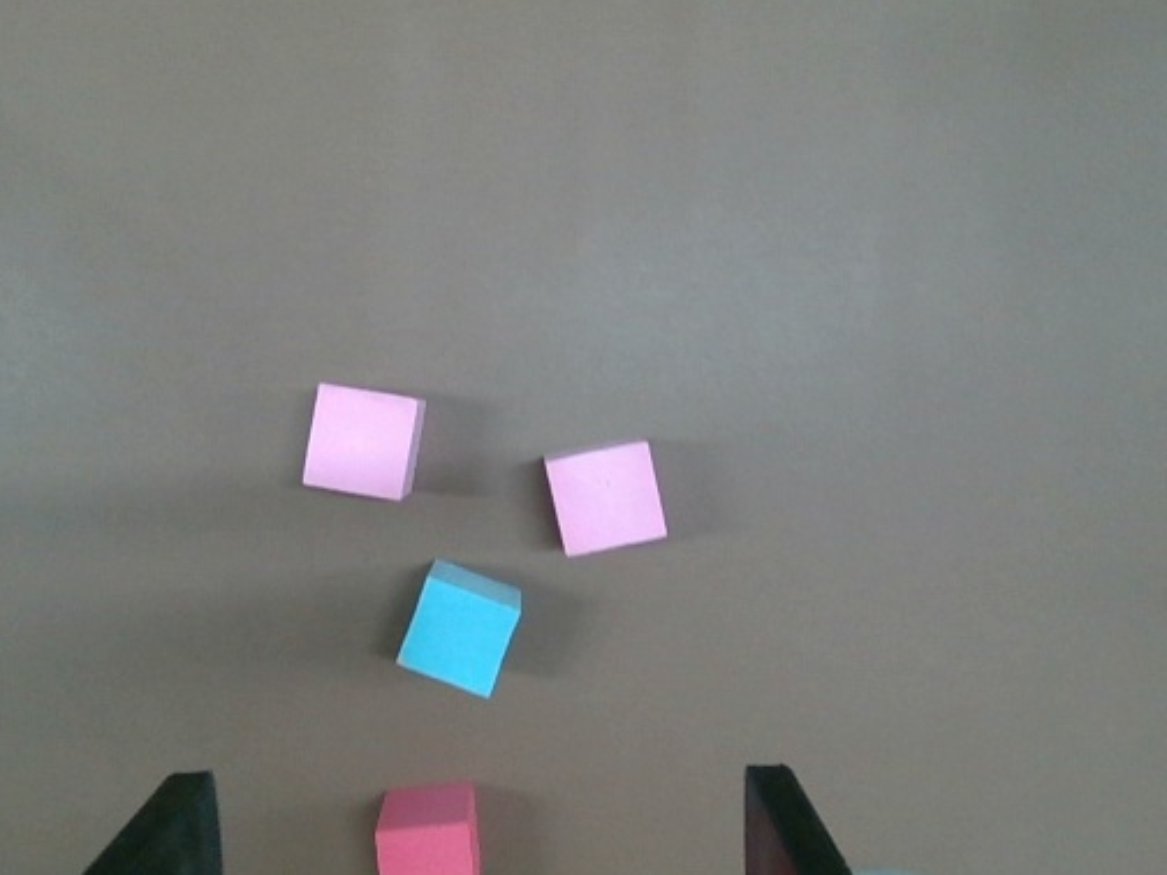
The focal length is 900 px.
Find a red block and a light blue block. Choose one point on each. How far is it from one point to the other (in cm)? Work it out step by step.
Red block: at (424, 850), depth: about 54.9 cm
Light blue block: at (459, 628), depth: about 54.6 cm
Difference across the image: about 14.0 cm
Depth difference = 54.9 - 54.6 = 0.3 cm
Distance = sqrt(difference across the image^2 + depth difference^2) = sqrt(14.0^2 + 0.3^2) = 14.0 cm
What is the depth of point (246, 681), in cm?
60.7
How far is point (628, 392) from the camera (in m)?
0.591
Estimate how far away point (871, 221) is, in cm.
58.2
